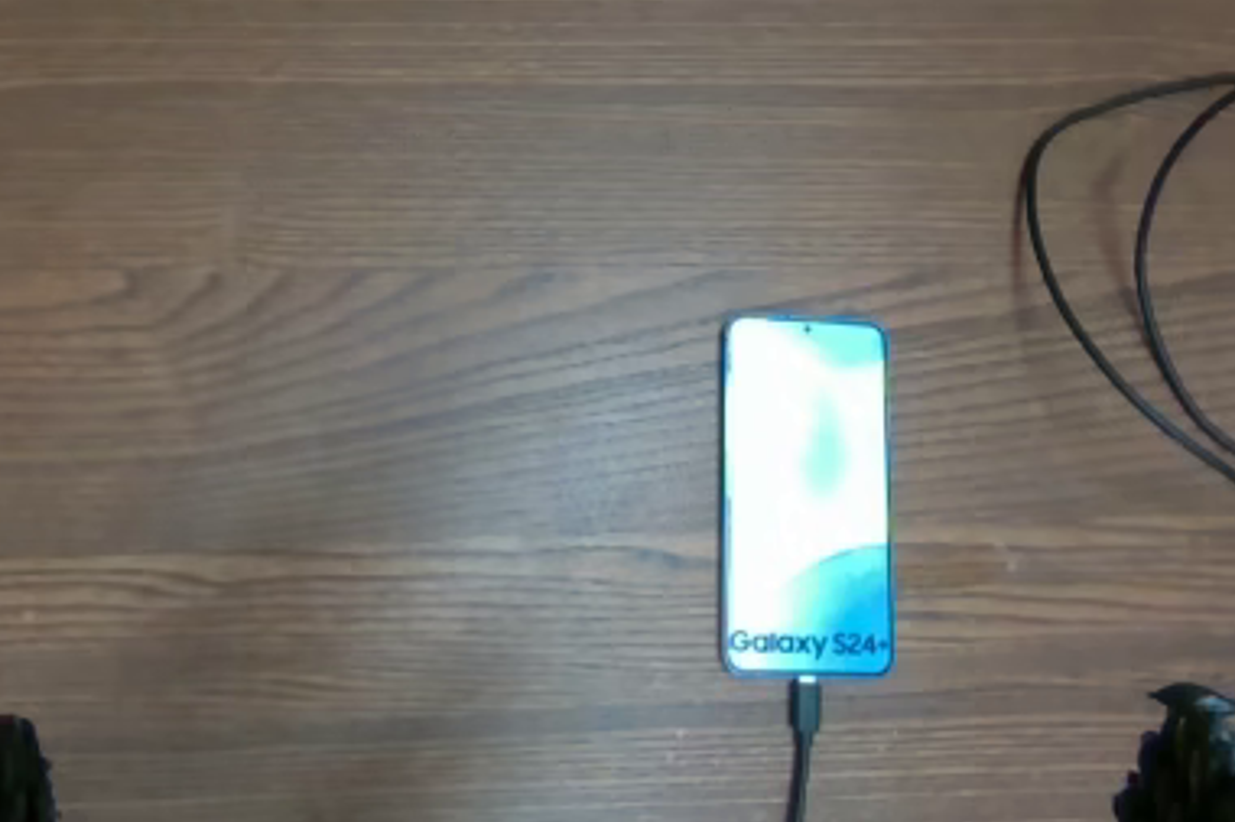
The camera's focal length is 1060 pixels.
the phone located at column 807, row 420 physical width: 7.5 centimetres
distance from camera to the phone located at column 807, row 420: 46.9 centimetres
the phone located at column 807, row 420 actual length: 15.5 centimetres
